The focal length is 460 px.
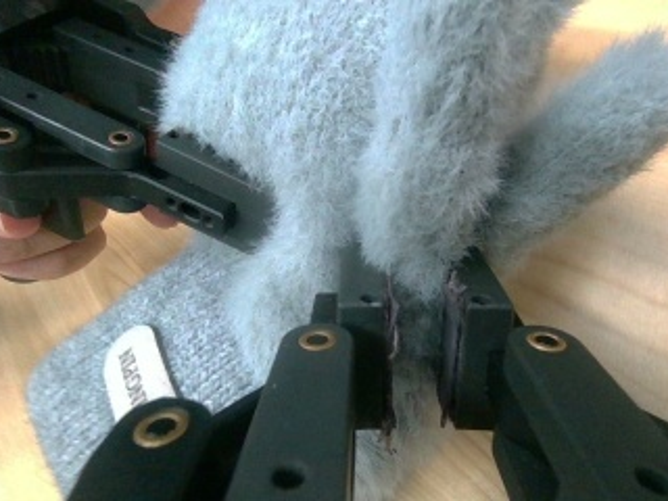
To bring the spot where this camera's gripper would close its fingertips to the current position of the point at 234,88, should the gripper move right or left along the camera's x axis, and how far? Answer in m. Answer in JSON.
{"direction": "left", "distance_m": 0.037}

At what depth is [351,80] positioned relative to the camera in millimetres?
84

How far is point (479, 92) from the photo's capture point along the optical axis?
0.07 metres

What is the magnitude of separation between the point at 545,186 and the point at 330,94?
0.05 m

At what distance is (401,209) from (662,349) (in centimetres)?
10.9

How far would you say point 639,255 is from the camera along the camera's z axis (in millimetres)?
150

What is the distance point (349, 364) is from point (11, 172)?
87mm

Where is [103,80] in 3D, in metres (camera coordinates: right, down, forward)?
(-0.071, -0.053, 0.144)

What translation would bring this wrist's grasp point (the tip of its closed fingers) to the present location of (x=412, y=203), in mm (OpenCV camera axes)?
(-1, -15, -29)

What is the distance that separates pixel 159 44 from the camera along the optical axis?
0.15 metres

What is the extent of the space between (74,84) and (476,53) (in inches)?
5.18

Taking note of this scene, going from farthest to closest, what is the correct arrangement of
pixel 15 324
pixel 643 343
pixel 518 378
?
pixel 15 324 > pixel 643 343 > pixel 518 378

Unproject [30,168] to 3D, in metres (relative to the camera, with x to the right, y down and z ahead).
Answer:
(-0.067, -0.018, 0.103)

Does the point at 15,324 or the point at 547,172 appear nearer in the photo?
the point at 547,172

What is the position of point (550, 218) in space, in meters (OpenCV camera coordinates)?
(0.044, -0.007, 0.089)

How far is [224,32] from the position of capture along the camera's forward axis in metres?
0.11

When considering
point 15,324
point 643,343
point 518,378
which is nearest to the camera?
point 518,378

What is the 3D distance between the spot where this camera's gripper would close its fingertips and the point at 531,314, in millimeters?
72

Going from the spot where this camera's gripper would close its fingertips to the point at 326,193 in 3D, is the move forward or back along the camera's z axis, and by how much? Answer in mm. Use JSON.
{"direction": "back", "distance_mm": 22}

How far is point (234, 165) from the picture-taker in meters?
0.09

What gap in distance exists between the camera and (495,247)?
0.10m

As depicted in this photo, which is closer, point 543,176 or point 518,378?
point 518,378

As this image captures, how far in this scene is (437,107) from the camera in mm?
75

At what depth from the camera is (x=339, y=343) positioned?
0.07 metres

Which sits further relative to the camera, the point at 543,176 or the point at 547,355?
the point at 543,176

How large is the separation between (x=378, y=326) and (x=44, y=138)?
3.48 inches

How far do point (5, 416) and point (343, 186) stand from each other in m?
0.26
